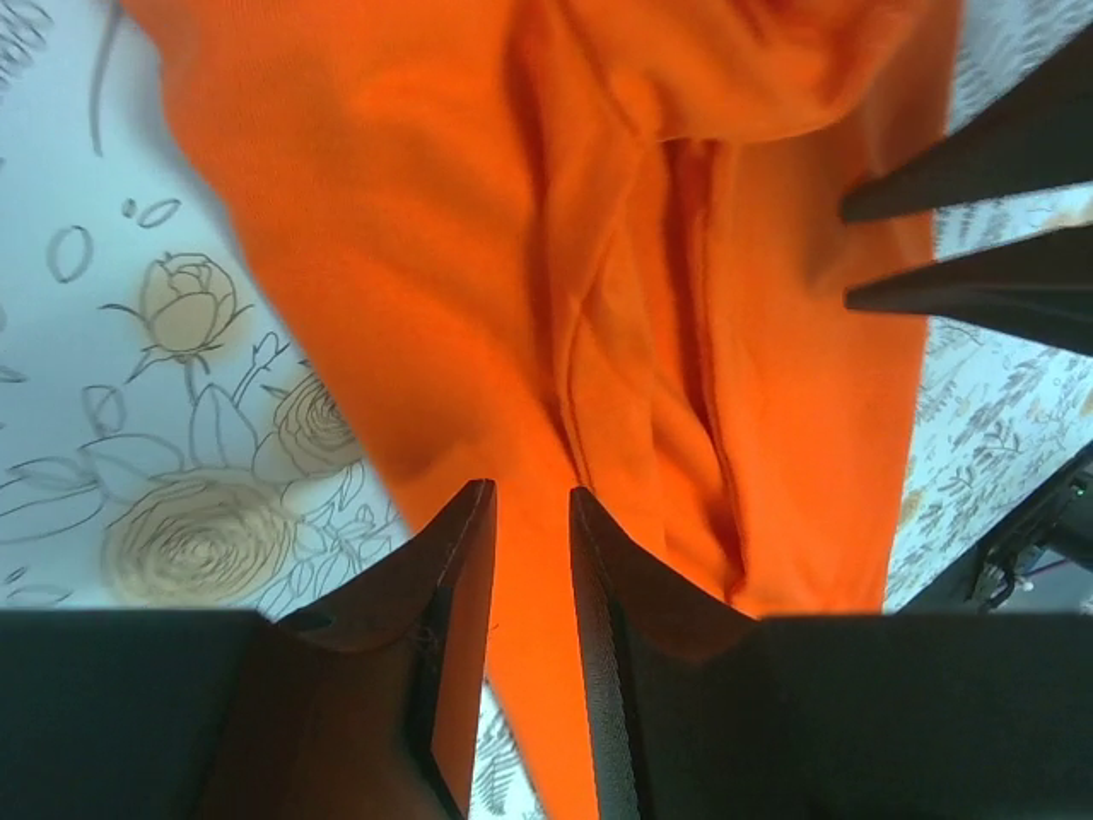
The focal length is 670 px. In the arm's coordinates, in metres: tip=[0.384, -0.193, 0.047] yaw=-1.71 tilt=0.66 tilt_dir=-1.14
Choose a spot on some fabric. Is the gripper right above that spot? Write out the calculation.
Fabric: at (543, 214)
Going straight down, the gripper lands at: (472, 444)
Gap right in the picture ≈ 0.020 m
Gap up in the picture ≈ 0.054 m
Picture right, in the arm's axes = (cos(yaw), sin(yaw)) = (cos(-1.71), sin(-1.71)) = (-0.139, -0.990)
Picture up, in the arm's axes = (-sin(yaw), cos(yaw)) = (0.990, -0.139)
Move = gap right × picture right + gap up × picture up = 0.020 × (-0.139, -0.990) + 0.054 × (0.990, -0.139) = (0.051, -0.027) m
New position = tip + move = (0.384, -0.193) + (0.051, -0.027) = (0.435, -0.220) m
Distance to move = √(0.051² + (-0.027)²) = 0.058 m
Lined up (within 0.02 m)? 0.058 ≥ 0.02, so no
